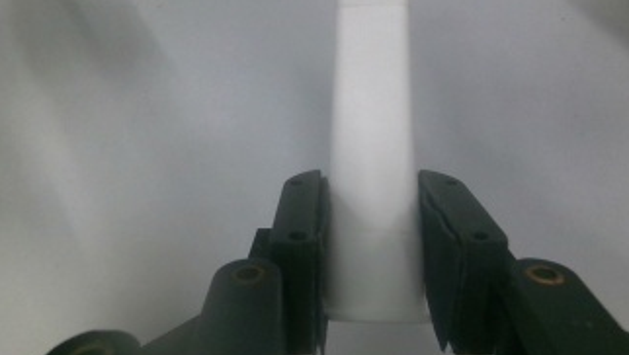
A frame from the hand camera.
how far away is the point at (450, 301) from the camera in this shot
(in cm)
Around 7cm.

The white block is how far from the camera? (in cm)
Around 8cm.

How far does the point at (567, 157) sit from the point at (81, 10)? (in cm)
Around 23cm.

